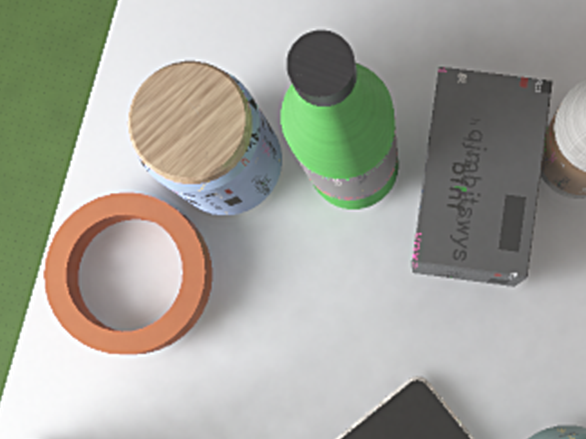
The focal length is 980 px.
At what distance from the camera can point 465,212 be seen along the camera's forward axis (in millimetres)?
567

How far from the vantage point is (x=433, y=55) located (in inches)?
26.06

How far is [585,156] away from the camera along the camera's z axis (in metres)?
0.54

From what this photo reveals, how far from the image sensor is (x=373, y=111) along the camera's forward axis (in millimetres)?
494

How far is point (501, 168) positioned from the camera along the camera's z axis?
56.8 centimetres

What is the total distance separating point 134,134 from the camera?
554 mm
